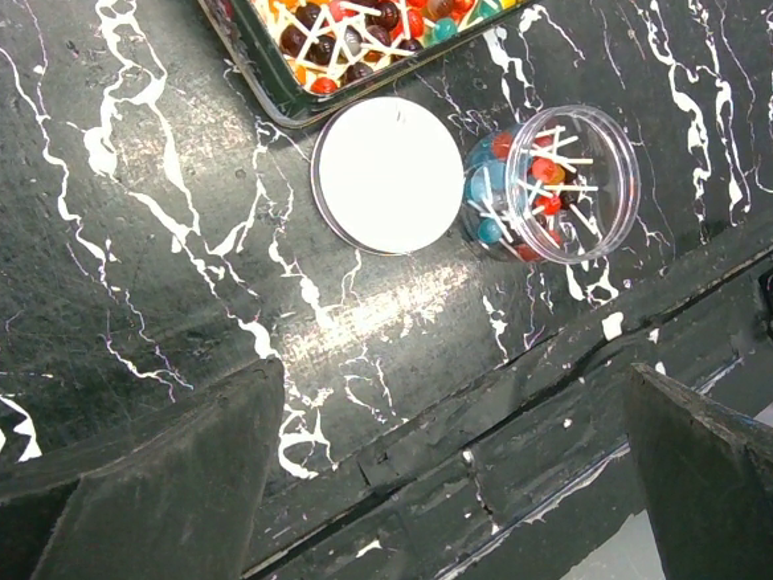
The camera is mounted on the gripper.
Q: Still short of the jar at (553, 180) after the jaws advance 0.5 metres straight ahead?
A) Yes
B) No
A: B) No
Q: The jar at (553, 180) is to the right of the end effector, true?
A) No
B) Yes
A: B) Yes
